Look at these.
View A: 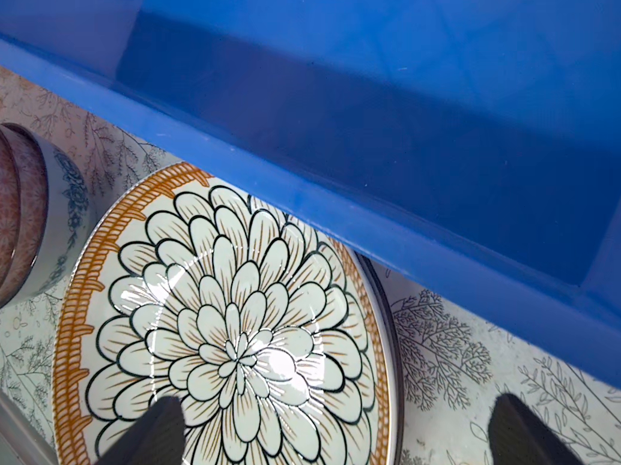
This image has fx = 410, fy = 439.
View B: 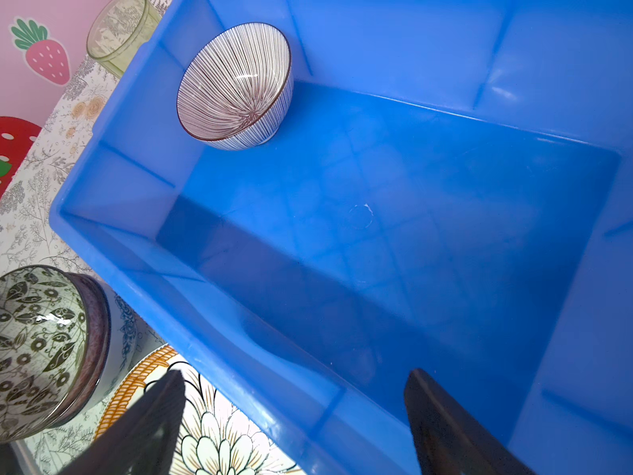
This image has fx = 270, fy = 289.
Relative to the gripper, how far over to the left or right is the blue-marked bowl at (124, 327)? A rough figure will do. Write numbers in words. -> Left: fourteen centimetres.
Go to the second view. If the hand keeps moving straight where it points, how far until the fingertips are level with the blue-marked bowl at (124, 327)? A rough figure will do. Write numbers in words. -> Eleven centimetres.
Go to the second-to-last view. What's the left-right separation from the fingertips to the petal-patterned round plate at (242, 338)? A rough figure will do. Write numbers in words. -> Left: five centimetres.
